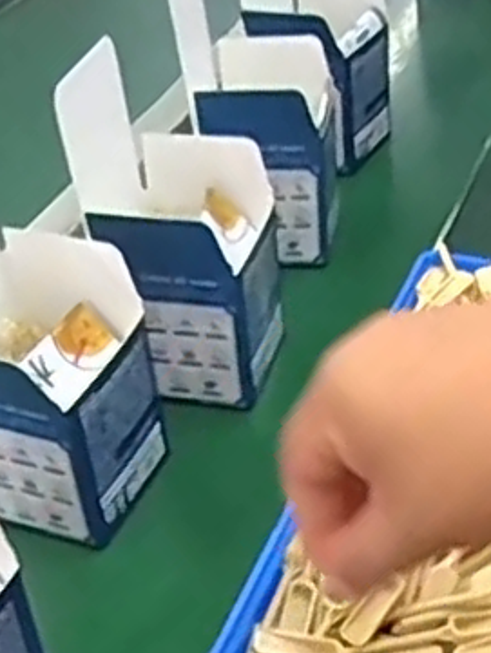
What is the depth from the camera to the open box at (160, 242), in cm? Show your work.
Edges: (108, 36), (226, 407)
Actual size across the view ≈ 21.3 cm
Size in pixels = √((226 - 108)² + (407 - 36)²) = 389 px
Focal length ≈ 1070 px
Depth = focal length × actual size / size in pixels = 1070 × 21.3 / 389 = 58.6 cm
